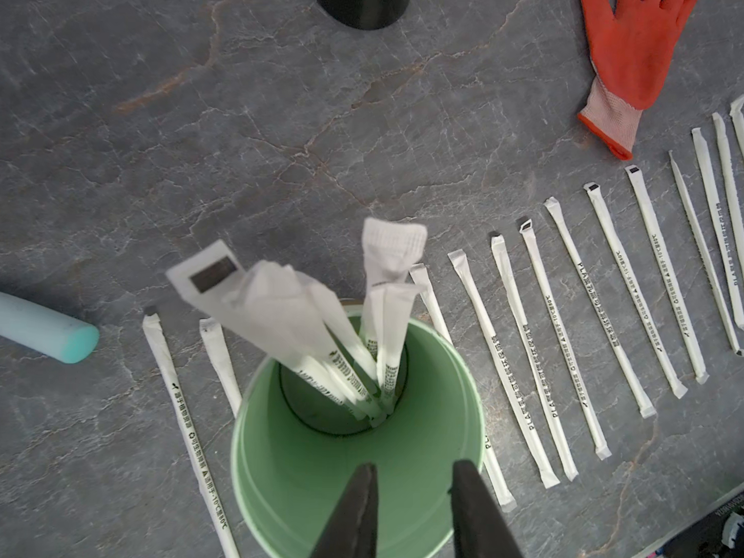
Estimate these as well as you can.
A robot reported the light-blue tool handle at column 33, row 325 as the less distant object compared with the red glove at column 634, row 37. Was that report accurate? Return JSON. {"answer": "yes"}
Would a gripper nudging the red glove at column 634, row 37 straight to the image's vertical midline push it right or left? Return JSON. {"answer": "left"}
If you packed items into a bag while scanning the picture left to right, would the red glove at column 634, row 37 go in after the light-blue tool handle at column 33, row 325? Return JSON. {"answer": "yes"}
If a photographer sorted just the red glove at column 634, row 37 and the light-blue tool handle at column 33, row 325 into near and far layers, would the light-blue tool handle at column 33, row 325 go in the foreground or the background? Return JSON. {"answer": "the foreground"}
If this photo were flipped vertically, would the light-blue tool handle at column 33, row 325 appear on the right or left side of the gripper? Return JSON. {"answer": "left"}
